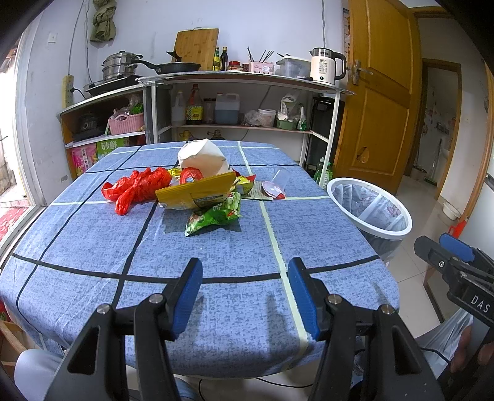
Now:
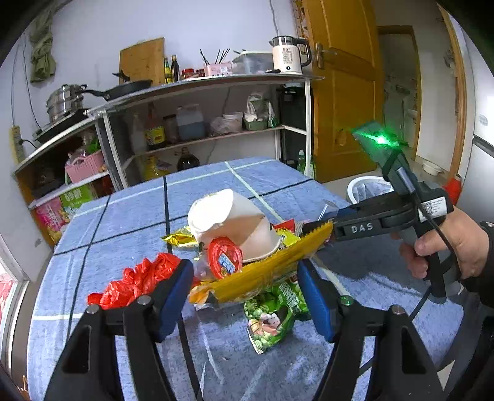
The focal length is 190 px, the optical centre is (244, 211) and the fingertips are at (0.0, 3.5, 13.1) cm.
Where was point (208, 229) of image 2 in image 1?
[186, 158]
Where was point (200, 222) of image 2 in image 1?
[183, 154]
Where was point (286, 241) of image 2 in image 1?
[241, 182]
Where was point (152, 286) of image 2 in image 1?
[146, 181]
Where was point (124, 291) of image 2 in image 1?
[128, 181]
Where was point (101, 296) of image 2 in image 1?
[112, 185]
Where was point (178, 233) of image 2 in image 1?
[177, 168]
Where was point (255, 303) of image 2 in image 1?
[200, 208]
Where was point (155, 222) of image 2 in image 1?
[167, 165]
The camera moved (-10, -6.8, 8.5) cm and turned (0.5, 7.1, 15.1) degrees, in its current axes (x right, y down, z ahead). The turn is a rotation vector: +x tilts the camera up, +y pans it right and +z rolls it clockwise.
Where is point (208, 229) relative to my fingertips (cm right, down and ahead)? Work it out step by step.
Same point in image 1: (186, 158)
Lens distortion: too large to triangulate
Estimated depth ≈ 15.7 cm
Right of the camera = (x - centre x) * depth / focal length = (208 - 244) * 15.7 / 190 = -3.0 cm
Down from the camera = (y - centre y) * depth / focal length = (229 - 211) * 15.7 / 190 = 1.5 cm
From the fingertips = (right, down, depth) - fingertips = (-3.0, 1.5, 15.7) - (0.0, 3.5, 13.1) = (-3.0, -2.0, 2.6) cm
Between the fingers? no
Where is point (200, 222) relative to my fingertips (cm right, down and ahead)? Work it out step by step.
Same point in image 1: (183, 154)
Lens distortion: too large to triangulate
Estimated depth ≈ 16.3 cm
Right of the camera = (x - centre x) * depth / focal length = (200 - 244) * 16.3 / 190 = -3.8 cm
Down from the camera = (y - centre y) * depth / focal length = (222 - 211) * 16.3 / 190 = 0.9 cm
From the fingertips = (right, down, depth) - fingertips = (-3.8, 0.9, 16.3) - (0.0, 3.5, 13.1) = (-3.8, -2.6, 3.2) cm
Between the fingers? no
